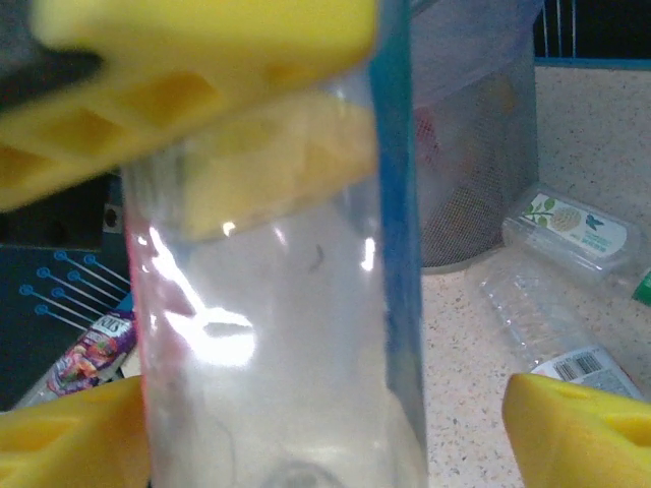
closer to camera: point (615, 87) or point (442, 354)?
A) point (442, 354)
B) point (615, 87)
A
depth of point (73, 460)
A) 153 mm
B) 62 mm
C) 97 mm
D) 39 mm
B
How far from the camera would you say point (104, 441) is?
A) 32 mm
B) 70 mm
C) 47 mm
B
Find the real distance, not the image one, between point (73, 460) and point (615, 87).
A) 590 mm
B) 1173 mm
A
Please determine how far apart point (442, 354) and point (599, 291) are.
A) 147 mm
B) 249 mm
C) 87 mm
A
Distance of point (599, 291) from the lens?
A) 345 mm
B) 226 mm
A
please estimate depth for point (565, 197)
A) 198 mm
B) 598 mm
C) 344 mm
C
